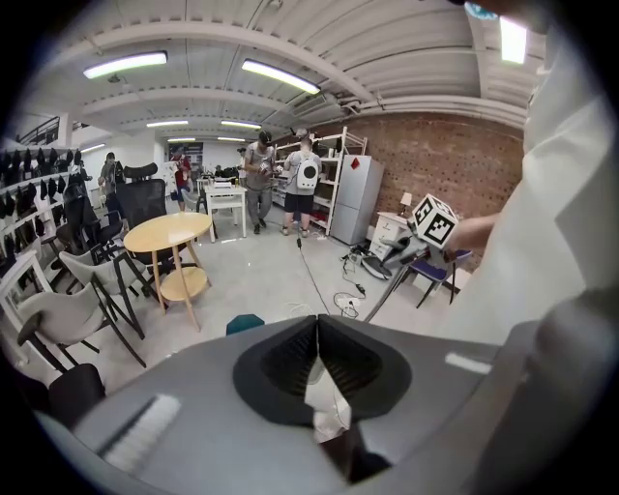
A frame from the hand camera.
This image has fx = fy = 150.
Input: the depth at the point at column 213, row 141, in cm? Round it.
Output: Around 440cm.
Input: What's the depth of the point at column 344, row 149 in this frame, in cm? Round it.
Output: Around 214cm.
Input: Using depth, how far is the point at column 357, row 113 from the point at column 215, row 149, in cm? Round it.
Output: Around 558cm.
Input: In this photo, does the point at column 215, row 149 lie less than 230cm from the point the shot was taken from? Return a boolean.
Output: False
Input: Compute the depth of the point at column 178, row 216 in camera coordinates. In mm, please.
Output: Around 853mm.
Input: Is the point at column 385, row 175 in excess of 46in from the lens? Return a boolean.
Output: True
